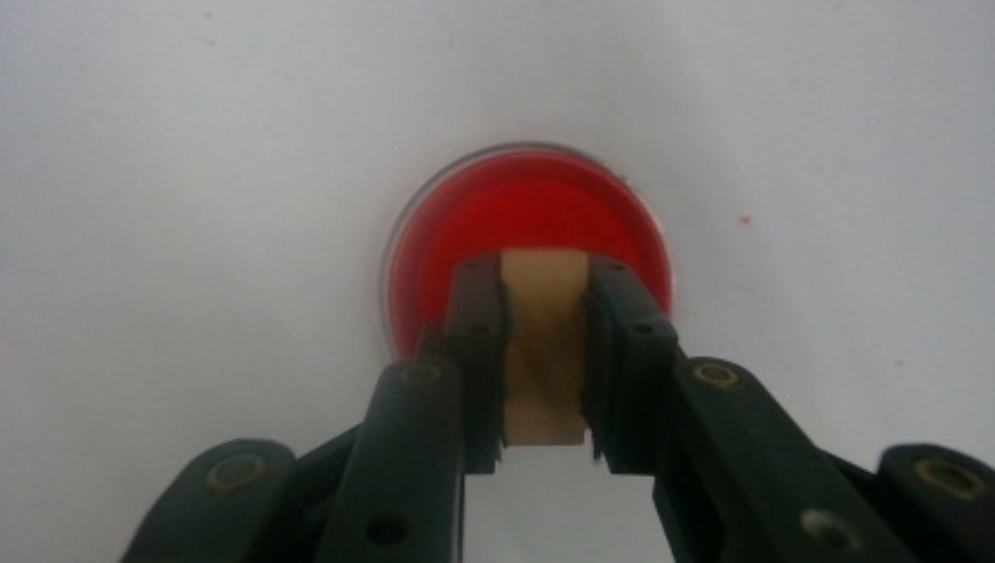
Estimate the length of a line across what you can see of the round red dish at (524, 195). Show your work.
True size ≈ 7.1 cm
Opposite edges: (385, 262), (651, 217)
Size in pixels = √((651 - 385)² + (262 - 217)²) = 270 px
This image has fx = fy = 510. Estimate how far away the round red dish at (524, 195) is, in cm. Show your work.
Distance = focal length × true size / size in pixels = 510 × 7.1 / 270 = 13.4 cm
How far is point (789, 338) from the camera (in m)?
0.163
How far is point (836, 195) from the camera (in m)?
0.161
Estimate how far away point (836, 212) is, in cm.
16.1
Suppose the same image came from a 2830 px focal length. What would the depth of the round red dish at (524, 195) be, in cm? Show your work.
Distance = focal length × true size / size in pixels = 2830 × 7.1 / 270 = 74.4 cm
